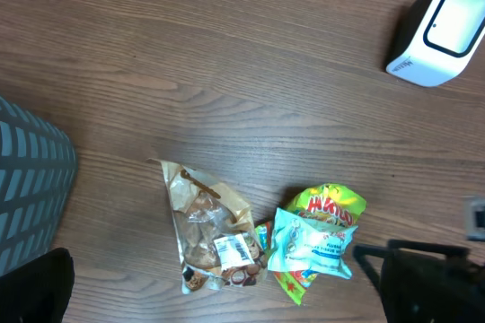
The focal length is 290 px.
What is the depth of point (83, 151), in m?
0.413
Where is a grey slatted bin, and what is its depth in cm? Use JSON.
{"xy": [4, 155], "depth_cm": 21.0}
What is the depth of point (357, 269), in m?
0.448
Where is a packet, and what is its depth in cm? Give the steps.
Pixel: (220, 250)
Opposite edges: (175, 228), (251, 215)
Apparent size = √((251 − 175)² + (228 − 215)²) = 77 px
Actual size ≈ 10.6 cm
Depth = focal length × actual size / apparent size = 290 × 10.6 / 77 = 39.9 cm
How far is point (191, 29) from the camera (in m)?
0.429
